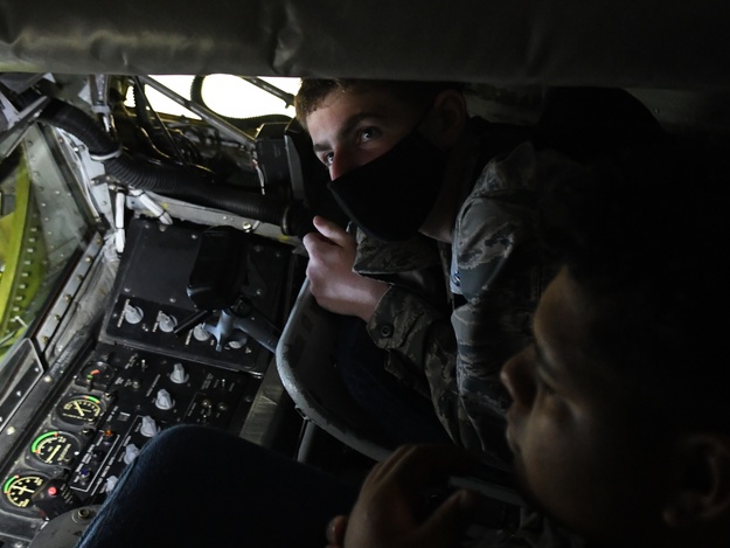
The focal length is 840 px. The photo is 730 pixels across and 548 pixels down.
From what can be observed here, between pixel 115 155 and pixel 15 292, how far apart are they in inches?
25.1

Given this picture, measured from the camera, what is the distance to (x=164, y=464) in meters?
1.46

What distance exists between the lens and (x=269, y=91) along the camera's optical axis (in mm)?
3039

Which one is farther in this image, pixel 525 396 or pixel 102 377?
pixel 102 377

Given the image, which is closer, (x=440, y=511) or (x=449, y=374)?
(x=440, y=511)

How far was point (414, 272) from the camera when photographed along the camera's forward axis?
89.7 inches

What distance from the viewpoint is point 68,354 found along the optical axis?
3217 mm

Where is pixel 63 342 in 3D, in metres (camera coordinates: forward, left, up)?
(3.25, 1.15, -0.27)

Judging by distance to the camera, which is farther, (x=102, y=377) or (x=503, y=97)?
(x=102, y=377)

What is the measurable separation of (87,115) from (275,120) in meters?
0.67

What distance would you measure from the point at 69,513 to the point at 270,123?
5.28ft

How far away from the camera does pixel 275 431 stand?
9.09 ft

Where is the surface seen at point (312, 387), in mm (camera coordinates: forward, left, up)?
(2208, 137, -298)

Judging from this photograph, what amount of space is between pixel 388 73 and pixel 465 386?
0.80 metres

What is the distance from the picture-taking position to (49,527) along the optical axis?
2215 mm

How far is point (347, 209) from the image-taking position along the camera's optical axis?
202cm

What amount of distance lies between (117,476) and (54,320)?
74 centimetres

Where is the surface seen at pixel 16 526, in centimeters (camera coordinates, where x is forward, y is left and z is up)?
(273, 113, -82)

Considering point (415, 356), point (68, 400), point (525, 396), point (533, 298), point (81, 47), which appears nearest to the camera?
point (525, 396)

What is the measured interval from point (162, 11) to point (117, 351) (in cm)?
212

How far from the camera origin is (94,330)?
3300 millimetres

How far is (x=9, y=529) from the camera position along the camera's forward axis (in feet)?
8.95

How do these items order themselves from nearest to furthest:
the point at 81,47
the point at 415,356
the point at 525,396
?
the point at 525,396, the point at 81,47, the point at 415,356
